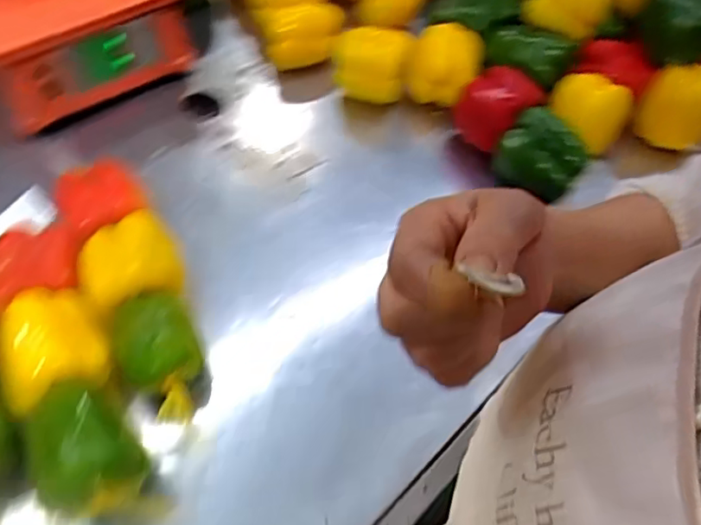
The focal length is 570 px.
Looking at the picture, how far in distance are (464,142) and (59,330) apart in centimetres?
50.4

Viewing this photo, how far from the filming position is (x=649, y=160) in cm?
76.9

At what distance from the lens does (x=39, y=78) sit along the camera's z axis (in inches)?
27.18

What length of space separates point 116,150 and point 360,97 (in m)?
0.33

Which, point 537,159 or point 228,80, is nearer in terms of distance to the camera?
point 537,159

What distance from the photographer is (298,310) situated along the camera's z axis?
0.71 meters

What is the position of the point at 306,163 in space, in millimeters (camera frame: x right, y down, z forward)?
(-56, -125, 724)

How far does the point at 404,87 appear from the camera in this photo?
0.77m

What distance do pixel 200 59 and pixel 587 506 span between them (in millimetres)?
755

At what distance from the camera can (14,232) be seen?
557 mm

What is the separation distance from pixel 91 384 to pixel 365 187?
38.3 cm

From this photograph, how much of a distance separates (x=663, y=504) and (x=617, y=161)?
655mm

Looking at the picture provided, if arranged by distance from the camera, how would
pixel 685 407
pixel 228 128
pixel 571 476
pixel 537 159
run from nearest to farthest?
pixel 685 407 → pixel 571 476 → pixel 537 159 → pixel 228 128

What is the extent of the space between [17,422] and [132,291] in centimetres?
14.3

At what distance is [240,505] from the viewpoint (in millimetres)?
509

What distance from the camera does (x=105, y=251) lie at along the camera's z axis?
0.55 metres

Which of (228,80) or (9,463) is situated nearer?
(9,463)

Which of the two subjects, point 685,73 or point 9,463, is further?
point 685,73

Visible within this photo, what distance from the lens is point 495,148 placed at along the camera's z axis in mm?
714

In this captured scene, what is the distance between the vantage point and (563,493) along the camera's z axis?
0.794 ft

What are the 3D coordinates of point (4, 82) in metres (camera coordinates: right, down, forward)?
(-0.406, -0.212, 0.674)

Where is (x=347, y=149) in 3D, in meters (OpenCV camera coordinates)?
(-0.003, -0.146, 0.744)

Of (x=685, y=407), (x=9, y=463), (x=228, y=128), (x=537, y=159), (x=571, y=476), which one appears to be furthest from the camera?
(x=228, y=128)
